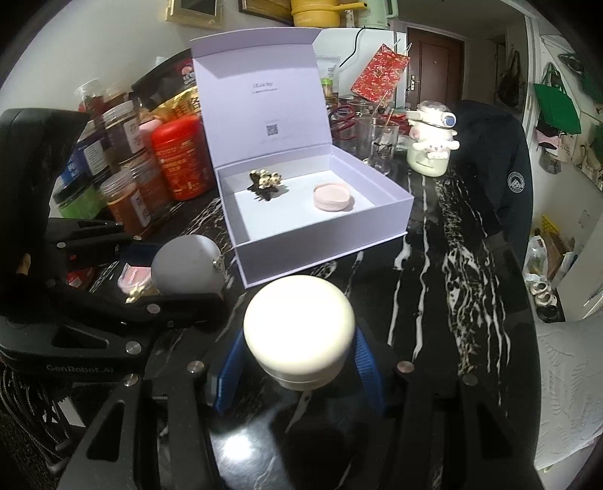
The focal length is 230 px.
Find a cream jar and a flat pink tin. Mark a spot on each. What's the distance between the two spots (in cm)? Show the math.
Cream jar: pixel (299, 328), depth ~ 9.7 cm
Flat pink tin: pixel (334, 197), depth ~ 33.3 cm
Gap across the image ~ 13.3 cm
Depth gap = 33.3 - 9.7 = 23.6 cm
Straight-line distance = sqrt(gap across the image**2 + depth gap**2) = sqrt(13.3**2 + 23.6**2) = 27.1 cm
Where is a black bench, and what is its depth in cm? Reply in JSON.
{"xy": [433, 271], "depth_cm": 24.8}
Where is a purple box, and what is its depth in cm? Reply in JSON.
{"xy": [323, 248], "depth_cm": 25.6}
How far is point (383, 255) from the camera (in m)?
0.272
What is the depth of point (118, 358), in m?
0.065
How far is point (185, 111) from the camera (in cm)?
35.7
